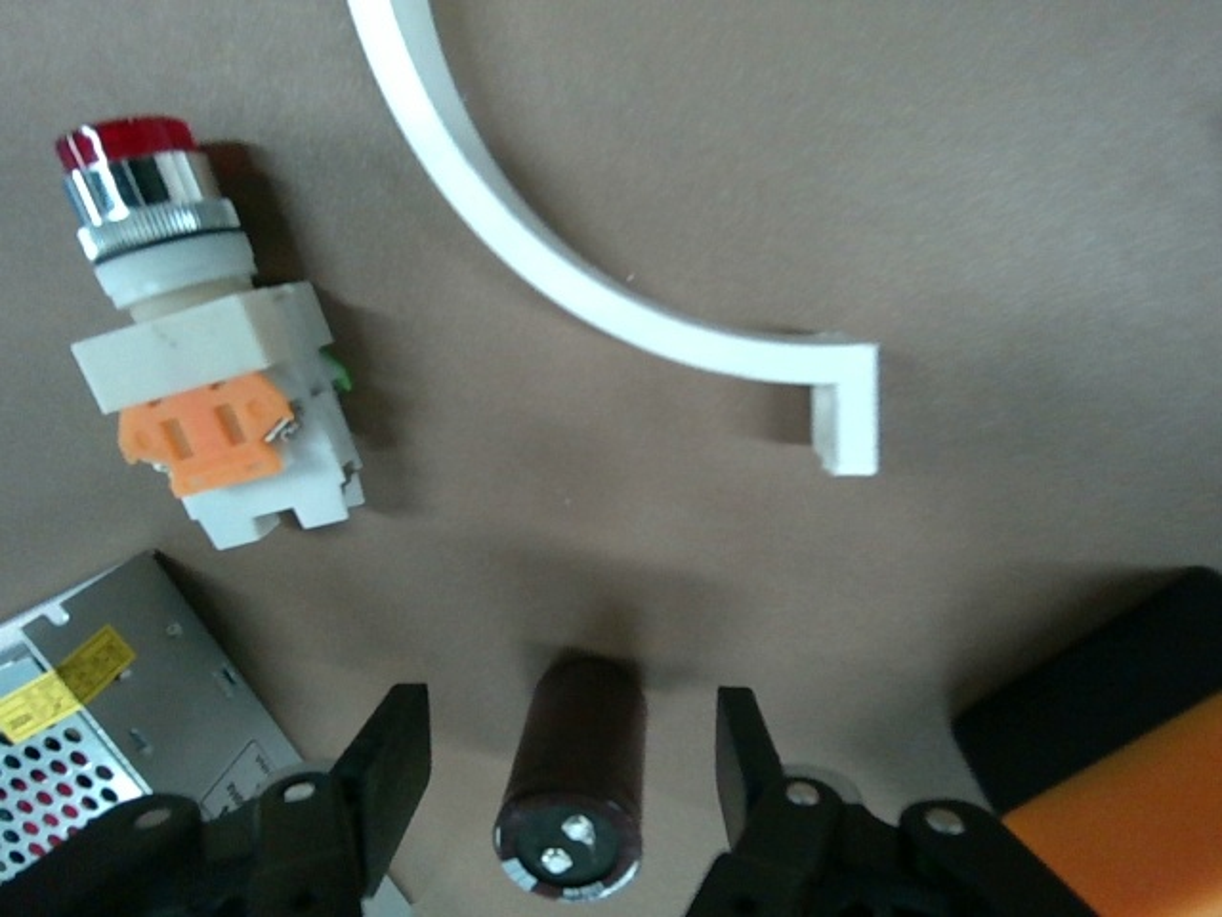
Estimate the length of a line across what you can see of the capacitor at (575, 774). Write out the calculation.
True size ~ 2.7 cm
Opposite edges: (510, 773), (642, 777)
Size in pixels = sqrt((642 - 510)**2 + (777 - 773)**2) = 132 px
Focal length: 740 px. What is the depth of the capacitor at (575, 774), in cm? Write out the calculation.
Distance from the camera = focal length * true size / size in pixels = 740 * 2.7 / 132 = 15.1 cm
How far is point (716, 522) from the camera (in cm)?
16.7
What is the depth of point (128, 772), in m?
0.154
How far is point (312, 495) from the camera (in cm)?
14.9
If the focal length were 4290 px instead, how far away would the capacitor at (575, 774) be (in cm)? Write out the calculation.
Distance from the camera = focal length * true size / size in pixels = 4290 * 2.7 / 132 = 87.8 cm
